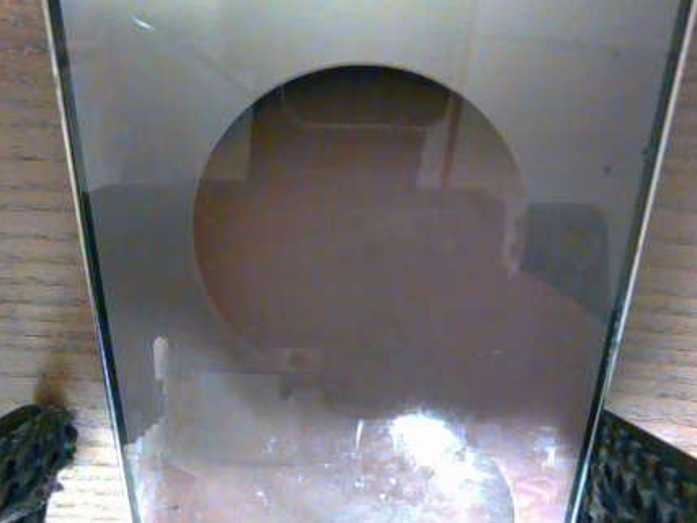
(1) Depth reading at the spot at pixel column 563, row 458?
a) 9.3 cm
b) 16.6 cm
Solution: a) 9.3 cm
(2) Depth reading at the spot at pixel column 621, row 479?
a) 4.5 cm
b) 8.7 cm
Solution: b) 8.7 cm
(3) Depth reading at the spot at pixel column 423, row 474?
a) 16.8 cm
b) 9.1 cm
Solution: b) 9.1 cm
